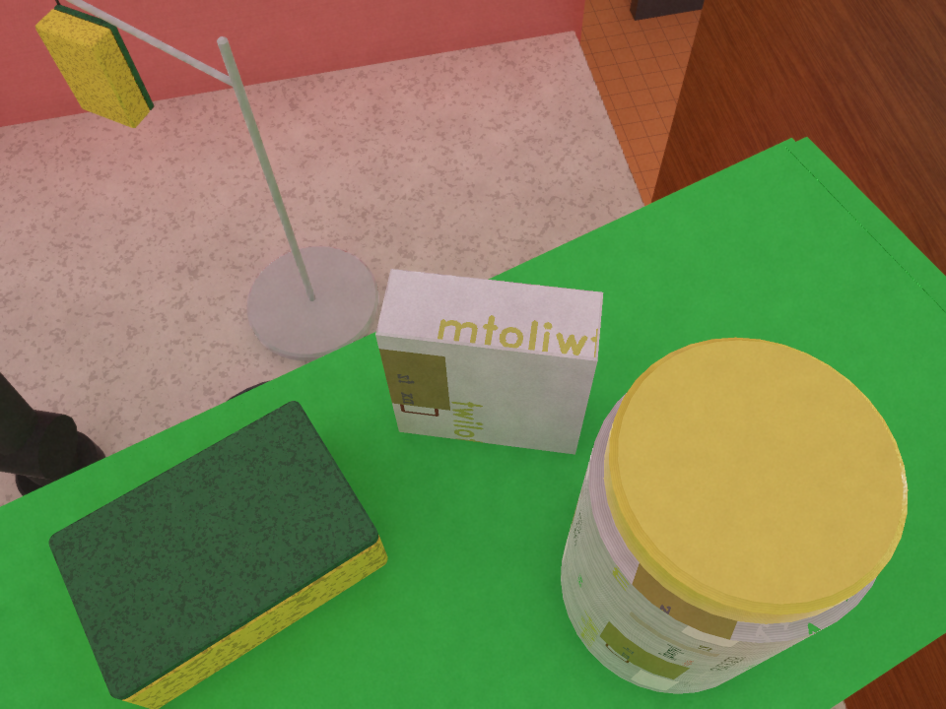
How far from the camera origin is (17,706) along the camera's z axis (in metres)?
0.305

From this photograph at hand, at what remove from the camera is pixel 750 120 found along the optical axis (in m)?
1.150

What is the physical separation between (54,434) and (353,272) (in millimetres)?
363

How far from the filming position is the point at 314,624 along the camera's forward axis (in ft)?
1.040

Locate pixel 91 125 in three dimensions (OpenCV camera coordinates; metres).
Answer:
(-0.511, -0.307, 1.118)

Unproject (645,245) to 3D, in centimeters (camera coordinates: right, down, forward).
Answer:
(8.3, -5.2, 39.8)

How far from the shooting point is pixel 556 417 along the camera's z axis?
1.042ft

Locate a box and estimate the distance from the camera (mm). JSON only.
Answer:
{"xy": [489, 358], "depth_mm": 284}

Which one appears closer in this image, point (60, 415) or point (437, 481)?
point (437, 481)

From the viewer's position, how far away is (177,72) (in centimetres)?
110.5

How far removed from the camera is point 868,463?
8.15 inches

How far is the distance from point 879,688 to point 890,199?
65.8 cm

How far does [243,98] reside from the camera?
68.8 cm

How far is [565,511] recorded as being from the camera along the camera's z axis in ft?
1.103

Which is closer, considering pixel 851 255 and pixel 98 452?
pixel 851 255

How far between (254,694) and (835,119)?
0.898 m

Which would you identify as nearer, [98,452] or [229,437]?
[229,437]

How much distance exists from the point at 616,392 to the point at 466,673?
0.131m
